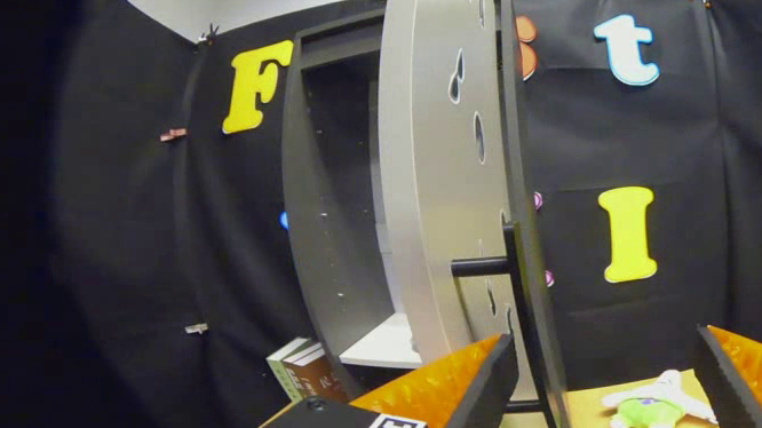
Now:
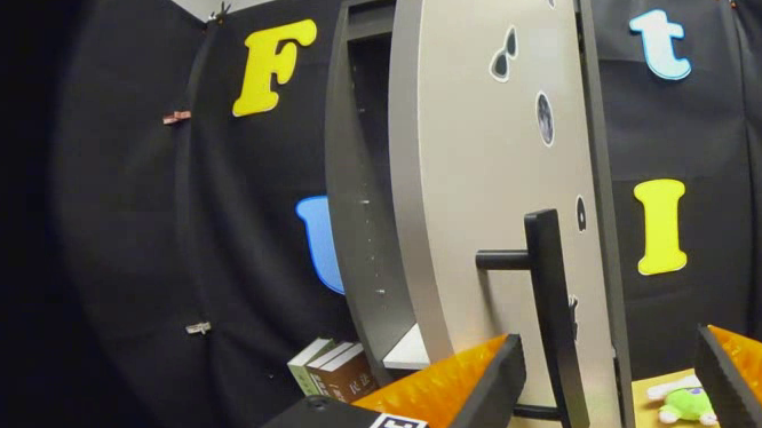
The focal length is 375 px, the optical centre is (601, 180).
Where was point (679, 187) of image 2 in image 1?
[647, 194]
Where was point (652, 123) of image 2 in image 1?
[617, 130]
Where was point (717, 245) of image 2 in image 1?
[689, 253]
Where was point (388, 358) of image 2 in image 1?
[346, 355]
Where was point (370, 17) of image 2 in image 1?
[323, 45]
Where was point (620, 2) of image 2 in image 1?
[585, 9]
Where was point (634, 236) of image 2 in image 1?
[599, 244]
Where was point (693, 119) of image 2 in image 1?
[663, 125]
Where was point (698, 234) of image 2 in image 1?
[668, 241]
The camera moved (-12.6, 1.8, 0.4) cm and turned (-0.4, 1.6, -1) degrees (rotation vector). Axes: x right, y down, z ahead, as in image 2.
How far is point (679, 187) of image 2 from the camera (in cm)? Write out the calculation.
Same point in image 1: (647, 194)
Lens distortion: small
Without the rotation = (647, 194) rotated by (0.4, -1.6, 1) degrees = (636, 192)
Parallax in x = 636 − 679 = -43 px
Pixels from centre = 636 − 601 = 35 px
Depth = (focal length × move right − pixels from centre × move ahead) ÷ parallax = (375 × (-12.6) − 35 × 0.4) ÷ (-43) = (-4725 − 14) ÷ (-43) = -4739 ÷ (-43) = 110.2 cm
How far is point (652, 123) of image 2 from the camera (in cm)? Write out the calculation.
Same point in image 1: (617, 130)
Lens distortion: too large to triangulate
Depth by eye ≈ 108.6 cm
